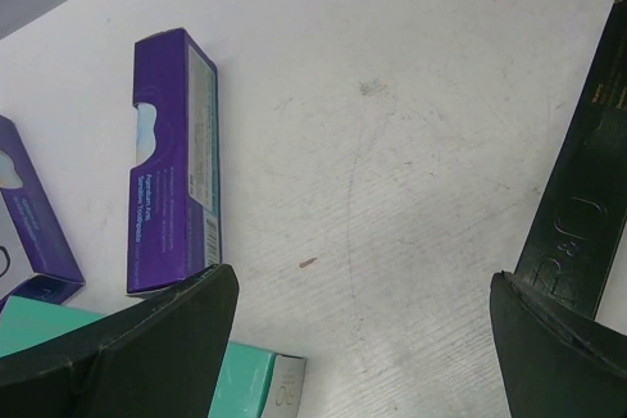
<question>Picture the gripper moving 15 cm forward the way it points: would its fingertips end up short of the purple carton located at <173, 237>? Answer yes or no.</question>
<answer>No.</answer>
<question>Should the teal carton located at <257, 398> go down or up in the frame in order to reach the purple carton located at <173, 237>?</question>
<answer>Up.</answer>
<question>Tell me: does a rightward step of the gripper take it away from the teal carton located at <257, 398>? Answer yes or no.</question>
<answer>Yes.</answer>
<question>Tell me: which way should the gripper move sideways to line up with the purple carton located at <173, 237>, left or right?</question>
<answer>Left.</answer>
